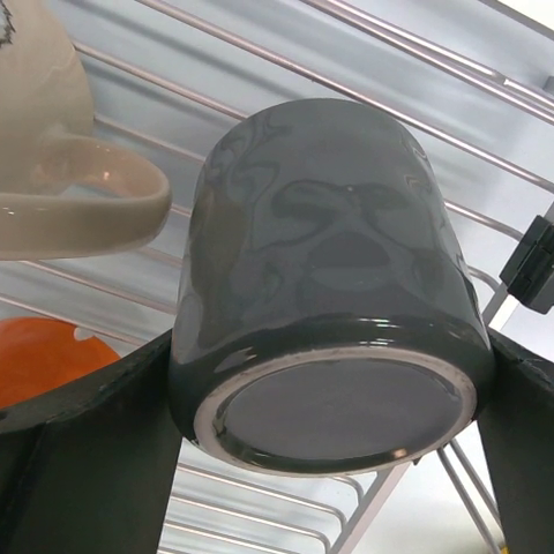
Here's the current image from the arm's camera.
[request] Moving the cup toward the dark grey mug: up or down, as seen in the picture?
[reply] down
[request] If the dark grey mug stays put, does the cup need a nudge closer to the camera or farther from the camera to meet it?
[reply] closer
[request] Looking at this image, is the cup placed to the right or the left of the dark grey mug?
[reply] left
